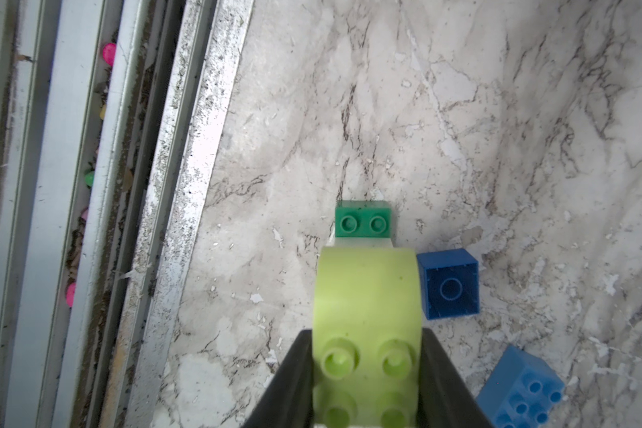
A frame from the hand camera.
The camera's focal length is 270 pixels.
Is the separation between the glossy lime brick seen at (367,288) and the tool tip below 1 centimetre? no
